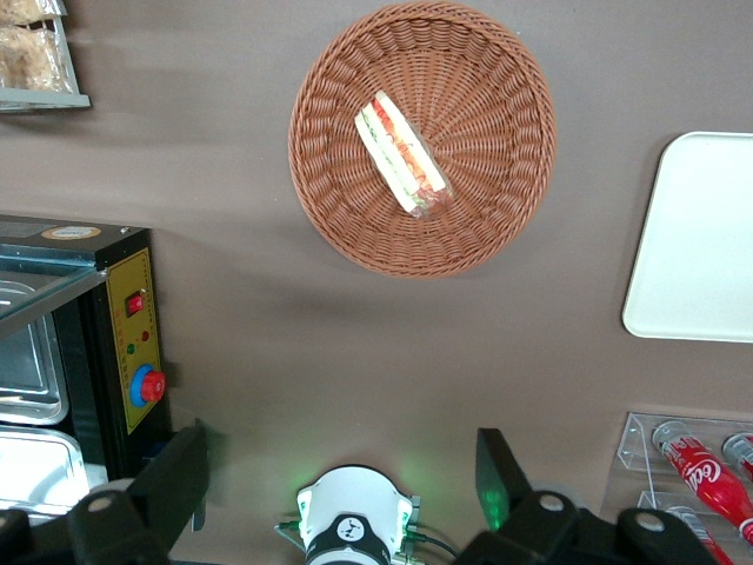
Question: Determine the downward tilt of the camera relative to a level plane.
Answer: Approximately 70 degrees.

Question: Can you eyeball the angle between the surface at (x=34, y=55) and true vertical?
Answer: Approximately 82 degrees.

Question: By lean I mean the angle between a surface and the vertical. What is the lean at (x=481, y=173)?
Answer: Approximately 89 degrees.

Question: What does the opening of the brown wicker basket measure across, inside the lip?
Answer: Approximately 27.3 cm.

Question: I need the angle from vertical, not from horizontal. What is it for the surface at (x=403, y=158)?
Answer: Approximately 48 degrees.

